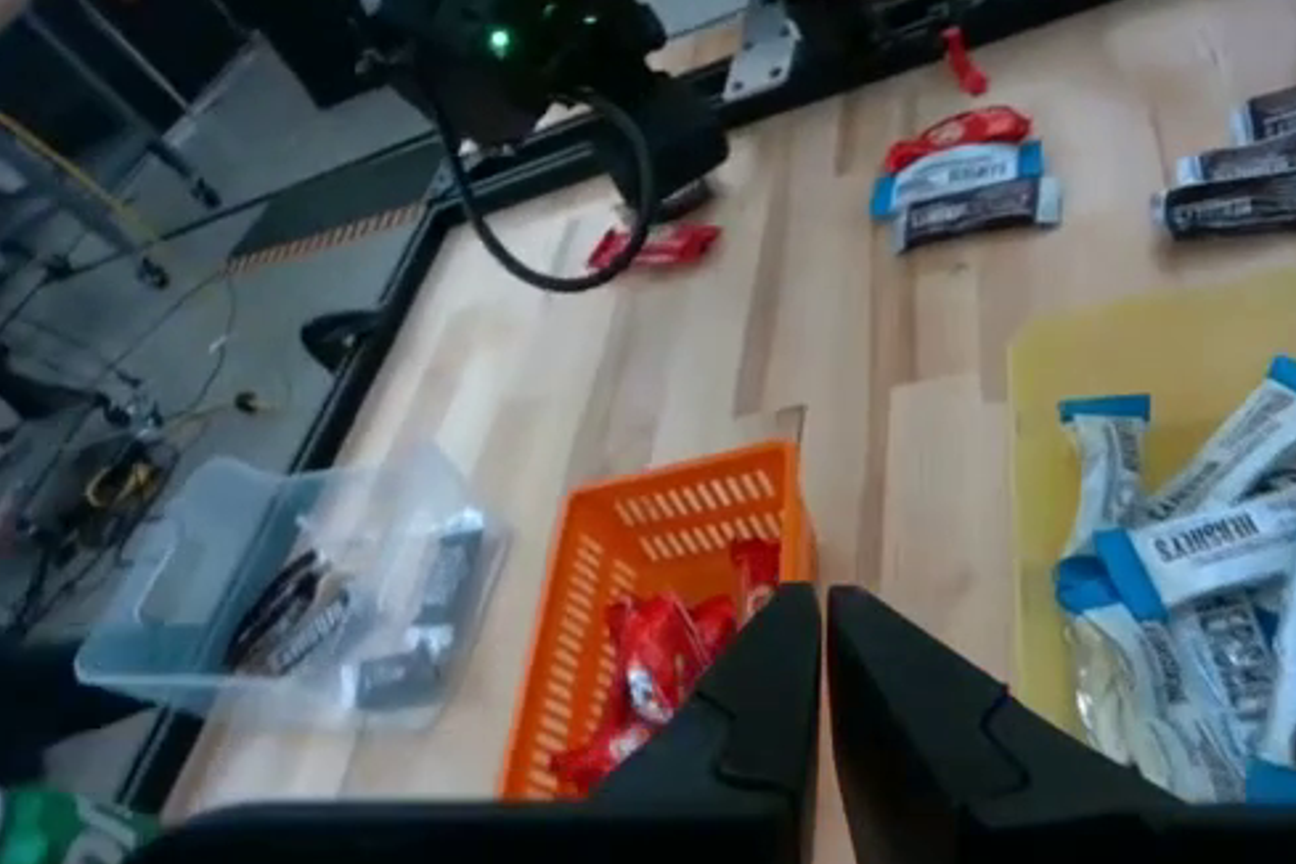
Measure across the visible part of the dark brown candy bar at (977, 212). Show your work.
Real span ≈ 8.6 cm
Edge pixels: (894, 228), (1058, 197)
Span in pixels = √((1058 − 894)² + (228 − 197)²) = 167 px
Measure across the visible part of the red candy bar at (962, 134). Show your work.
Real span ≈ 7.9 cm
Edge pixels: (890, 153), (1026, 119)
Span in pixels = √((1026 − 890)² + (153 − 119)²) = 140 px
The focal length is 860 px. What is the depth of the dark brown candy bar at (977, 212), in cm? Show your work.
Distance = focal length × real span ÷ span in pixels = 860 × 8.6 ÷ 167 = 44.3 cm
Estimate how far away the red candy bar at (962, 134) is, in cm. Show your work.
Distance = focal length × real span ÷ span in pixels = 860 × 7.9 ÷ 140 = 48.5 cm
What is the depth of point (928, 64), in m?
0.573
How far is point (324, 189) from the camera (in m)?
3.728
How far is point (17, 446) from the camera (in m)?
3.286
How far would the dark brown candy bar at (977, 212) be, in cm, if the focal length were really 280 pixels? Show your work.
Distance = focal length × real span ÷ span in pixels = 280 × 8.6 ÷ 167 = 14.4 cm
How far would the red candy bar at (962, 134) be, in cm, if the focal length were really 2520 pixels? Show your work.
Distance = focal length × real span ÷ span in pixels = 2520 × 7.9 ÷ 140 = 142.2 cm
